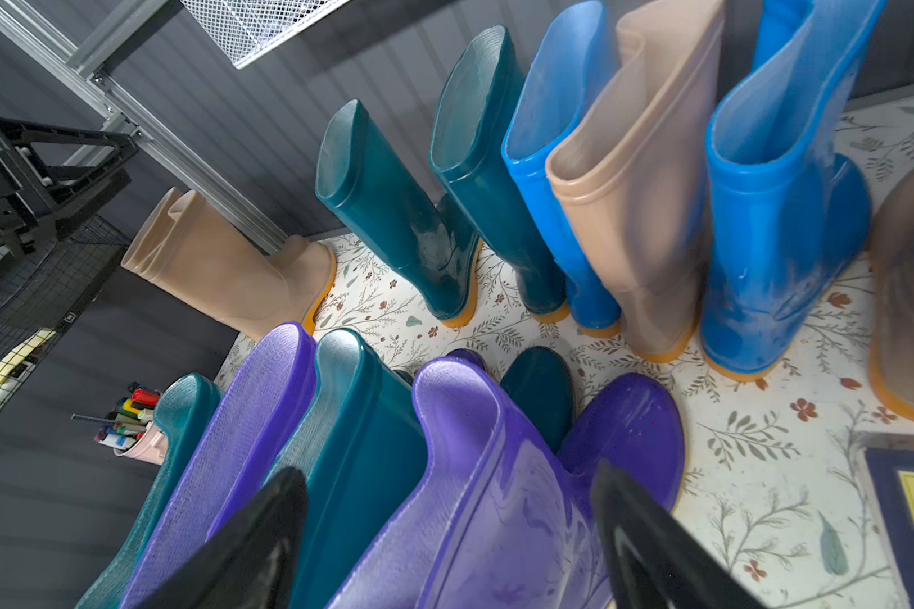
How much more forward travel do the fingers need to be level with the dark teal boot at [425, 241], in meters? 0.365 meters
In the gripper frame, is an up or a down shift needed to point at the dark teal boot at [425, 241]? down
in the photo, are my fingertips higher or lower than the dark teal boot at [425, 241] lower
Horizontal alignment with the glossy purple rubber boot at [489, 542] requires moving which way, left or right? right
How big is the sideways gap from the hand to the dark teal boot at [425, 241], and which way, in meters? 0.041 meters to the left
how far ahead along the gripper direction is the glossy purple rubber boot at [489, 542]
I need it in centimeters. 2.5 centimeters
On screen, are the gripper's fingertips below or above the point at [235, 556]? above
